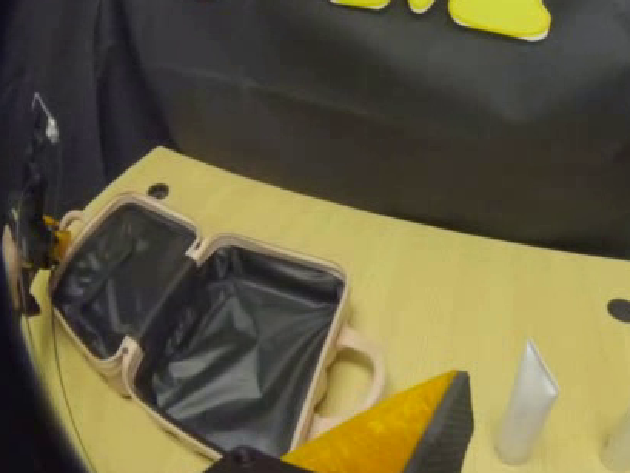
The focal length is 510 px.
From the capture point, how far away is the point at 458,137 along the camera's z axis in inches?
29.46

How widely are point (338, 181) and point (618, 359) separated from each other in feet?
1.836

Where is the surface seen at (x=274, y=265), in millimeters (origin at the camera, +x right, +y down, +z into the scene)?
(-54, 41, 660)

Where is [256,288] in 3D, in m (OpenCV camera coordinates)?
(-0.082, 0.076, 0.670)

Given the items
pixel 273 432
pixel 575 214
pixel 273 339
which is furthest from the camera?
pixel 575 214

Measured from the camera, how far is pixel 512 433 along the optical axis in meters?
0.429

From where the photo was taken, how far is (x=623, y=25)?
549 millimetres

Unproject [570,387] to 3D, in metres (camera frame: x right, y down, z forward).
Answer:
(0.298, 0.221, 0.546)

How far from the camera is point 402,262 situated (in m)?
0.781

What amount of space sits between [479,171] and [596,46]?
290mm

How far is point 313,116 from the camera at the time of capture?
835 mm

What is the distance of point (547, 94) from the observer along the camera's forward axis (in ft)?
2.123

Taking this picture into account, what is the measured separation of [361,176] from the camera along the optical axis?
860 millimetres

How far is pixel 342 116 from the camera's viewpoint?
811mm

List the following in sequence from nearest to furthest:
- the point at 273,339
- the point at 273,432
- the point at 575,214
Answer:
the point at 273,432
the point at 273,339
the point at 575,214

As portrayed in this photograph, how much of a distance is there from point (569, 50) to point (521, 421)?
563 mm

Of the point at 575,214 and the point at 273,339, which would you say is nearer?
the point at 273,339

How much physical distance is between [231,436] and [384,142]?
560mm

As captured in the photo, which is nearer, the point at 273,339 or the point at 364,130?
the point at 273,339

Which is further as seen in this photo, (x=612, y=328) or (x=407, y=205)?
(x=407, y=205)

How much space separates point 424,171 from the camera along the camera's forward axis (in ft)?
2.645

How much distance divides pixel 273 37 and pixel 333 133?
21.2 centimetres

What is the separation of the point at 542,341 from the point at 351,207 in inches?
16.90
